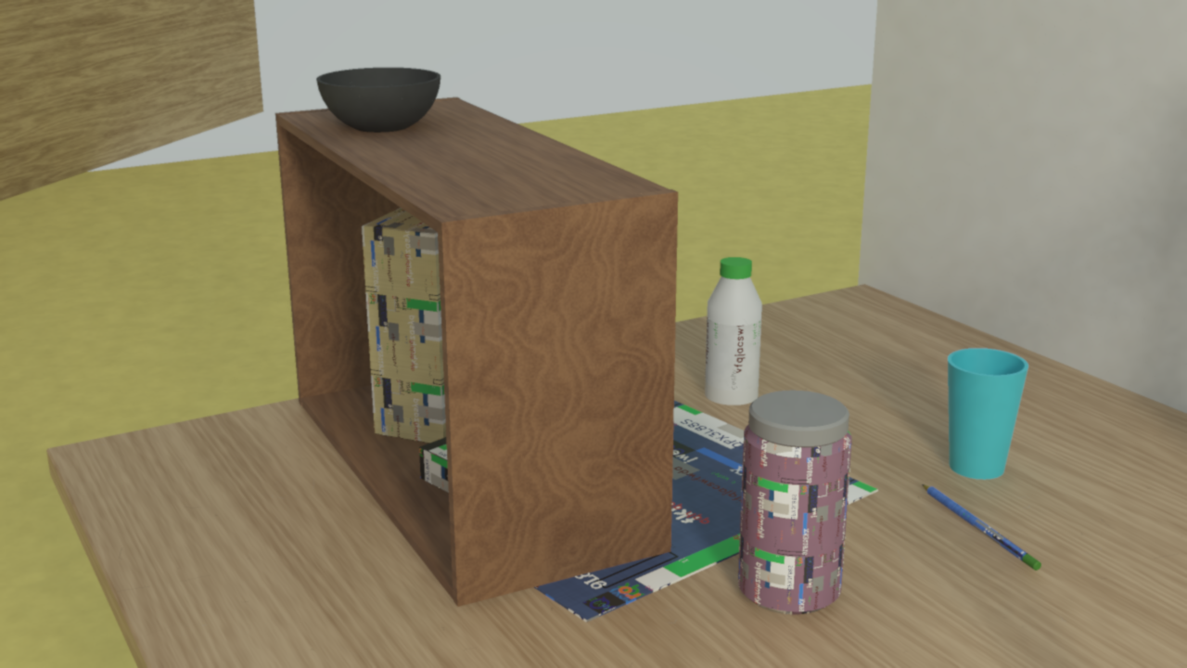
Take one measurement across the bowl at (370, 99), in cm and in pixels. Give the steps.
Actual span: about 9.0 cm
Edges: (323, 99), (435, 99)
Span in pixels = 435 - 323 = 112 px
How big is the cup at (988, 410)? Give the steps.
Actual span: about 11.1 cm
Edges: (988, 349), (988, 479)
Span in pixels = 479 - 349 = 130 px
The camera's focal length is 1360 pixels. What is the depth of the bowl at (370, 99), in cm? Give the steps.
Depth = focal length * actual span / span in pixels = 1360 * 9.0 / 112 = 109.3 cm
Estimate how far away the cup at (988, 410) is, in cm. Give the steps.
Depth = focal length * actual span / span in pixels = 1360 * 11.1 / 130 = 116.1 cm
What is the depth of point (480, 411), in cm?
90.9
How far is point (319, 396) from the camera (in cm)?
128.6
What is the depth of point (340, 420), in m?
1.233
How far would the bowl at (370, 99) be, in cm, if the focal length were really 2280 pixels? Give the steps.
Depth = focal length * actual span / span in pixels = 2280 * 9.0 / 112 = 183.2 cm
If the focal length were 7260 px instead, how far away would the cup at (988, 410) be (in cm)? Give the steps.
Depth = focal length * actual span / span in pixels = 7260 * 11.1 / 130 = 619.9 cm
